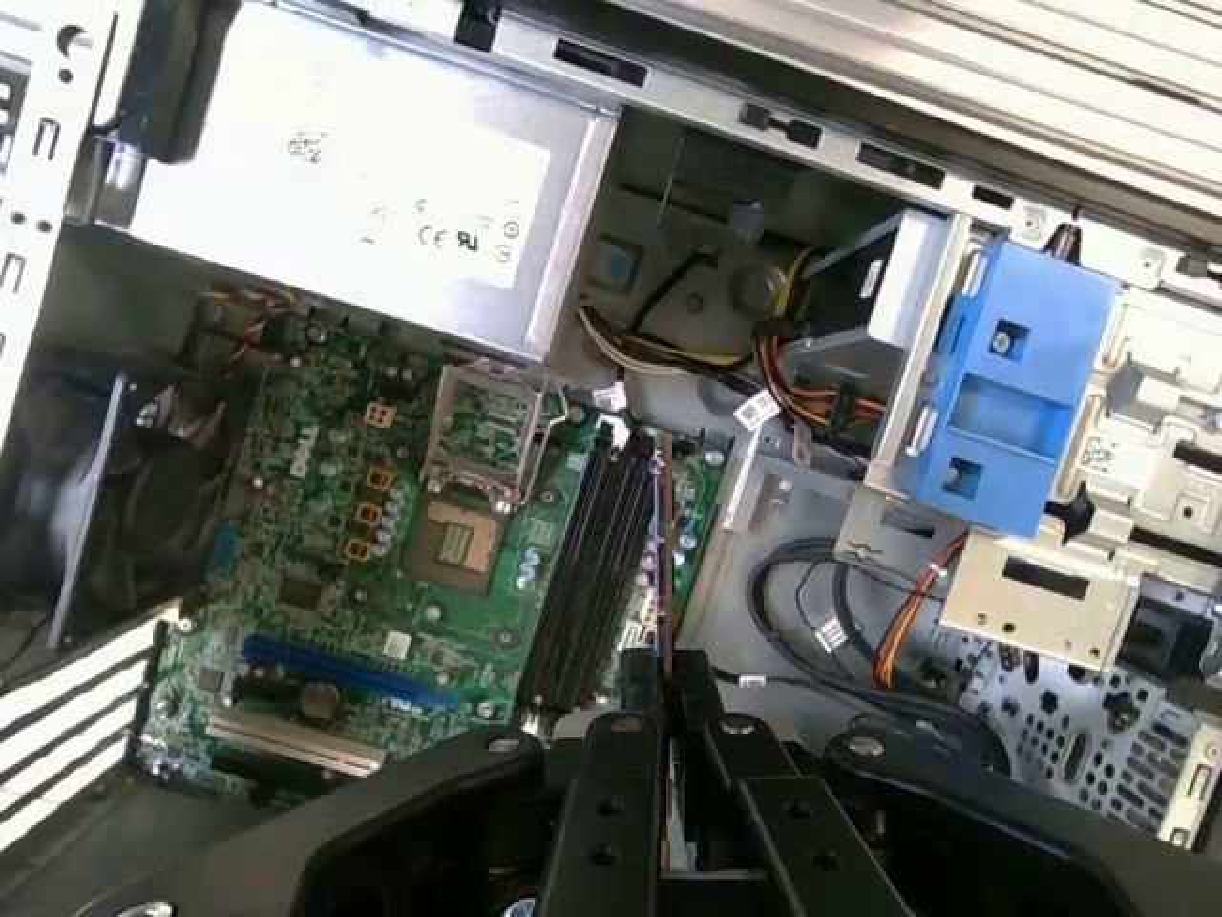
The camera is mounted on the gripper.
[request] How long do you think the blue drive bracket at column 1016, row 348 is, in centimetres? Use a full sentence.
[reply] The actual length of the blue drive bracket at column 1016, row 348 is close to 8.1 cm.
[request] How broad is the blue drive bracket at column 1016, row 348, in centimetres? Use a full sentence.
[reply] Edge to edge, the blue drive bracket at column 1016, row 348 spans 4.4 cm.
[request] What's farther from the viewpoint: the green motherboard or the blue drive bracket at column 1016, row 348? Use a full sentence.
[reply] Comparing the blue drive bracket at column 1016, row 348 and the green motherboard, the more distant object is the green motherboard.
